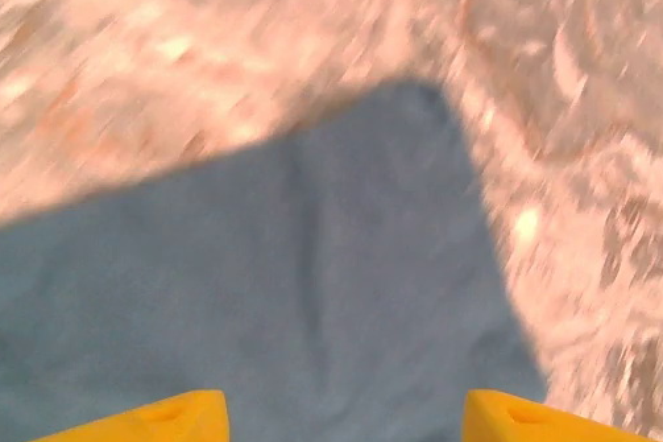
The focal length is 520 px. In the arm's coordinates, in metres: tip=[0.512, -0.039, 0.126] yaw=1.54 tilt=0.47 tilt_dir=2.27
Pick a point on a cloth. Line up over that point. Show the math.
Cloth: pixel (311, 276)
Spot straight below the gripper: (244, 282)
Offset right in the image ≈ 0.026 m
Offset up in the image ≈ 0.001 m
Image right, in the arm's axes = (cos(yaw), sin(yaw)) = (cos(1.54), sin(1.54)) = (0.031, 1.000)
Image up, in the arm's axes = (-sin(yaw), cos(yaw)) = (-1.000, 0.031)
Move = offset right × image right + offset up × image up = 0.026 × (0.031, 1.000) + 0.001 × (-1.000, 0.031) = (0.000, 0.026) m
Goal = tip + move = (0.512, -0.039) + (0.000, 0.026) = (0.512, -0.013) m
Distance to move = √(0.000² + 0.026²) = 0.026 m
Lined up before the move (within 0.02 m)? 0.026 ≥ 0.02, so no
